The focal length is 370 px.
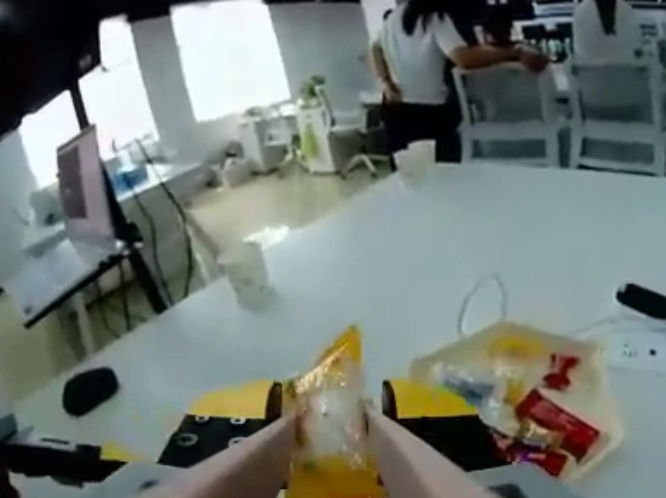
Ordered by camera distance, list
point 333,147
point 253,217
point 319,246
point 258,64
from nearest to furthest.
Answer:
point 319,246, point 253,217, point 333,147, point 258,64

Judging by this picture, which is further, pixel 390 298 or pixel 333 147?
pixel 333 147

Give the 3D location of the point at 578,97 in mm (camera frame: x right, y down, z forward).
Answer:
(1103, -645, 1264)

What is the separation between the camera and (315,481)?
99 mm

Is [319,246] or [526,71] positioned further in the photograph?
[526,71]

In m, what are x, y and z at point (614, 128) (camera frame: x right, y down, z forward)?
(1.261, -0.497, 1.211)

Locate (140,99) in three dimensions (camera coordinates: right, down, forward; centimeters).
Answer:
(-239.6, -180.0, 382.1)

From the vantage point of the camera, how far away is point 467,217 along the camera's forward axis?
67.3 centimetres

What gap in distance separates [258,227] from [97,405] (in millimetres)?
2626

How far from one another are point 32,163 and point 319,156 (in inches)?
128.35

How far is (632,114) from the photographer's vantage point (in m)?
1.127

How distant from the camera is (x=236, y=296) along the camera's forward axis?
23.75 inches

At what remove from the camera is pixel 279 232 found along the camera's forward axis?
2.765 metres

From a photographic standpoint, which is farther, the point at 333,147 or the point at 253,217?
the point at 333,147

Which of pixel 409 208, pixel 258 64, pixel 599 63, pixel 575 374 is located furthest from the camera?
pixel 258 64

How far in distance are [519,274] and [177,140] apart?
15.153ft

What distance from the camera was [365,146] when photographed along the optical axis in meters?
3.741

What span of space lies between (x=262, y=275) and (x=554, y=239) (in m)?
0.476

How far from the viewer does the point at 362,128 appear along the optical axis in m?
3.494

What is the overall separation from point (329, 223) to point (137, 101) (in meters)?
4.220

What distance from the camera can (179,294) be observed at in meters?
2.197

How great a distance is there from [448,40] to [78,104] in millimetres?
1435

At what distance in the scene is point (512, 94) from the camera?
1.441 m
